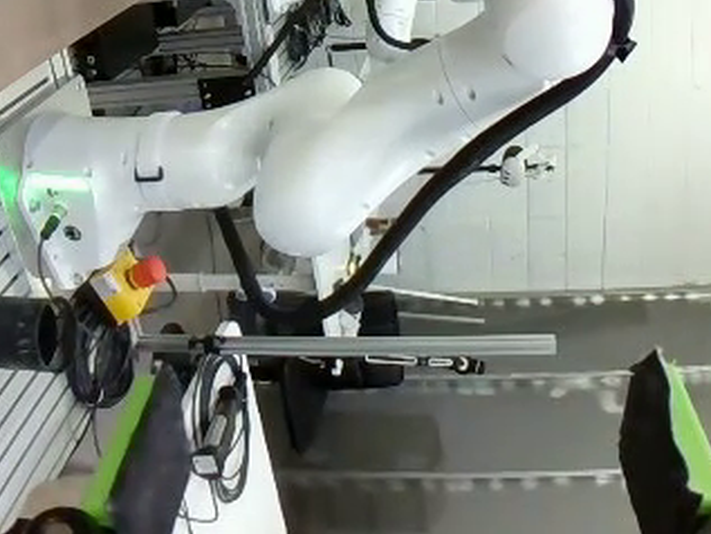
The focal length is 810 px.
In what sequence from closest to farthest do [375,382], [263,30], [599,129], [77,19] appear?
[77,19]
[263,30]
[375,382]
[599,129]

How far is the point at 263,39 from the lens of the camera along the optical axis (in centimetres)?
190.3

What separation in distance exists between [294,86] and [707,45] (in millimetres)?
3135

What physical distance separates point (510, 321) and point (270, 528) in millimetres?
2864

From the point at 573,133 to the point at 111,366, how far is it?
10.125ft

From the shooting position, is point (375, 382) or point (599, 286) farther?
point (599, 286)

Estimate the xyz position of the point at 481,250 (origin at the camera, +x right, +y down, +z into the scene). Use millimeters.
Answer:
(637, -80, 4105)

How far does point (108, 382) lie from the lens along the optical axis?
1.06 meters

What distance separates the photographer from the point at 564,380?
3.63m

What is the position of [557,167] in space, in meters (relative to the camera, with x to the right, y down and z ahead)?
(0.973, -0.470, 3.818)

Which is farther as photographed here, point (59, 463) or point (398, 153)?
point (59, 463)

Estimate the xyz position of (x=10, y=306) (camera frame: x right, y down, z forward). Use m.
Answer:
(-0.366, 0.048, 0.813)

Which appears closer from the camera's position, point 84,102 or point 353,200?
point 353,200

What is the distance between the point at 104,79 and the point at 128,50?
0.784 ft

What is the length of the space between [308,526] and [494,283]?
66.46 inches

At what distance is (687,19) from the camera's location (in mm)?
3358

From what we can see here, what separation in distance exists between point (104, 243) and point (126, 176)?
10.3cm

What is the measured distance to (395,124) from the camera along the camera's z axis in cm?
75.9

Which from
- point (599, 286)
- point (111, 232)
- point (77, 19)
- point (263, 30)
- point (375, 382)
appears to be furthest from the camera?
point (599, 286)

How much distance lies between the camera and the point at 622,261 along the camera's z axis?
4.05 metres

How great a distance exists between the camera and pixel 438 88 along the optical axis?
28.27 inches

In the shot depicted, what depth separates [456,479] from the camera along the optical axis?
3.25 m

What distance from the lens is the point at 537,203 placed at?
3932 mm
